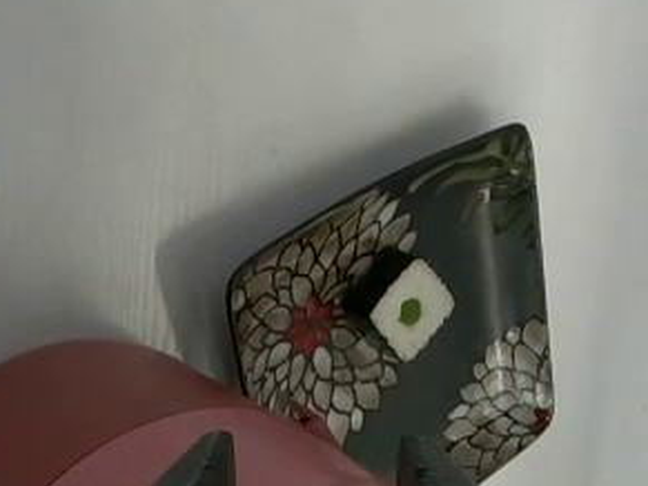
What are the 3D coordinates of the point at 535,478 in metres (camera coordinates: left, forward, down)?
(-0.140, 0.561, 0.156)

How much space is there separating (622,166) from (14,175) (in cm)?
37.7

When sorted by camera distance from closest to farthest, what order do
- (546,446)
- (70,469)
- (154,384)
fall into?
(70,469) → (154,384) → (546,446)

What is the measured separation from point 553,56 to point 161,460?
33.3cm

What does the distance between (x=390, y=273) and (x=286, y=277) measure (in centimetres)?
5.4

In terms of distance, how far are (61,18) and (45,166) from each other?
5.1cm

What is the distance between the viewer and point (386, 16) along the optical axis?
1.308ft

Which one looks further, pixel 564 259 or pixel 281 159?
pixel 564 259

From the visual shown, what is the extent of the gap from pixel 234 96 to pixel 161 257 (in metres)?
0.07

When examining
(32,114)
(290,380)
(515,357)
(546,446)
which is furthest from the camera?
(546,446)

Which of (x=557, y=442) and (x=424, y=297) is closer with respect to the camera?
(x=424, y=297)

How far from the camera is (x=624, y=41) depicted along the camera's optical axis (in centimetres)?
51.5

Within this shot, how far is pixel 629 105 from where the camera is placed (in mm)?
533

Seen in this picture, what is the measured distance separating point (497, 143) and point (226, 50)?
147mm

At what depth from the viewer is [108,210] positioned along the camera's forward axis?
0.33 metres

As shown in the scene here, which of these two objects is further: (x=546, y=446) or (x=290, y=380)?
(x=546, y=446)

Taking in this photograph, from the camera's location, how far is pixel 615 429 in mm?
613

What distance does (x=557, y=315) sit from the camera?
534 mm

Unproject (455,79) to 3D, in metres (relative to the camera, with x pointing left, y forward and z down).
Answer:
(-0.064, 0.434, -0.079)

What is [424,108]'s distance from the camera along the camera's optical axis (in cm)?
42.5

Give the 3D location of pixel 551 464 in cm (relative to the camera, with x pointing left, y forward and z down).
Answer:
(-15.2, 56.8, 14.9)

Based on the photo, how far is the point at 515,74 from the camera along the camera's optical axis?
461 mm

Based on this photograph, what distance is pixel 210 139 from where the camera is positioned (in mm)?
354
